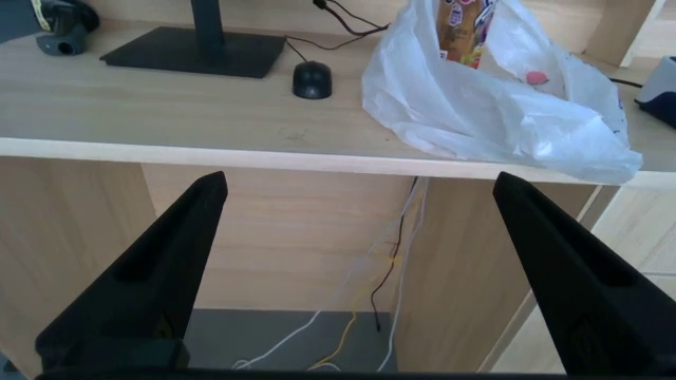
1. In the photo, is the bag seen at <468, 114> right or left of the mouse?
right
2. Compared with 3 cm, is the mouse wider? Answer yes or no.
yes
